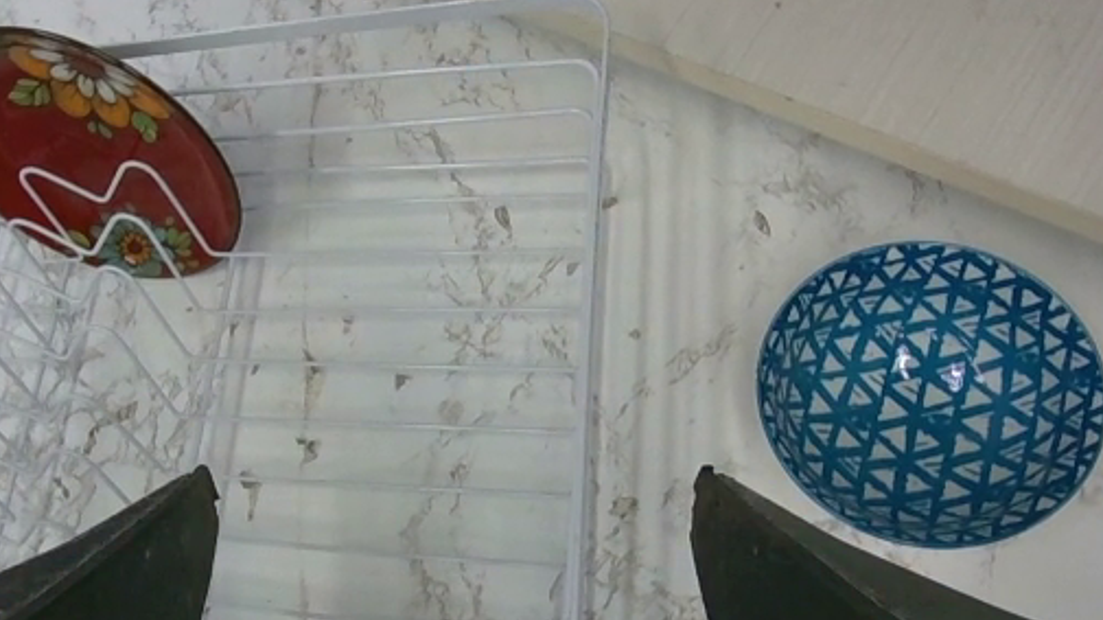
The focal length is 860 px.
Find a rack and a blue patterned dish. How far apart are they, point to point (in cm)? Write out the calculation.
Rack: at (375, 375), depth ≈ 44.0 cm
Blue patterned dish: at (935, 386), depth ≈ 35.3 cm
Offset in the image plane ≈ 24.1 cm
Depth offset = 44.0 − 35.3 = 8.7 cm
Total distance = √(offset in the image plane² + depth offset²) = √(24.1² + 8.7²) = 25.6 cm
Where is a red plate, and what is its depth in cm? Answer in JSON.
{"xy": [20, 99], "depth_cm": 41.4}
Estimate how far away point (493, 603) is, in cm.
38.9
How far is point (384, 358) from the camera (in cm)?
44.2
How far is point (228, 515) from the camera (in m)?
0.439
